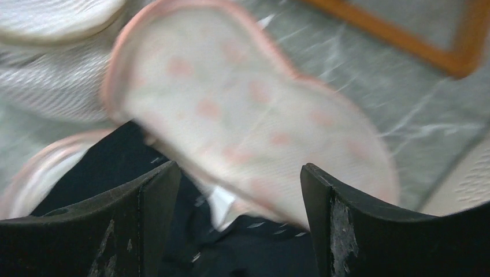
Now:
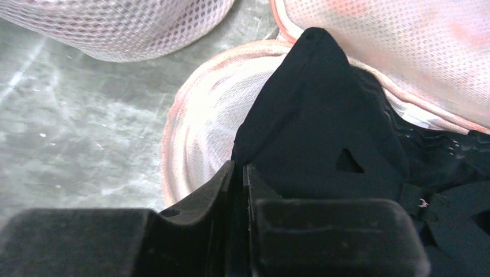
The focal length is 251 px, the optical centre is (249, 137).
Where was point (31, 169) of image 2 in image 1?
out of view
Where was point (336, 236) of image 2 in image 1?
on the gripper
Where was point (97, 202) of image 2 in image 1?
out of view
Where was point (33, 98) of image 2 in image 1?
out of view
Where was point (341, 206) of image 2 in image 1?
on the gripper
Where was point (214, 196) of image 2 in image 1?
on the gripper
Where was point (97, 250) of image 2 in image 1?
on the gripper
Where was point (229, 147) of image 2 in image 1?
hidden
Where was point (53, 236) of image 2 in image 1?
on the gripper
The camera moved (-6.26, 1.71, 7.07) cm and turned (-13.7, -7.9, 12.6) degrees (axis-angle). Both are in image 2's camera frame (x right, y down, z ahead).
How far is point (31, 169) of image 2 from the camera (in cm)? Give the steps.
In image 1: out of view, so can't triangulate
Depth by eye: about 20.8 cm
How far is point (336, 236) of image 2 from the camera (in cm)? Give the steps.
In image 1: it moves with the camera, so can't triangulate
Depth by eye: about 3.1 cm
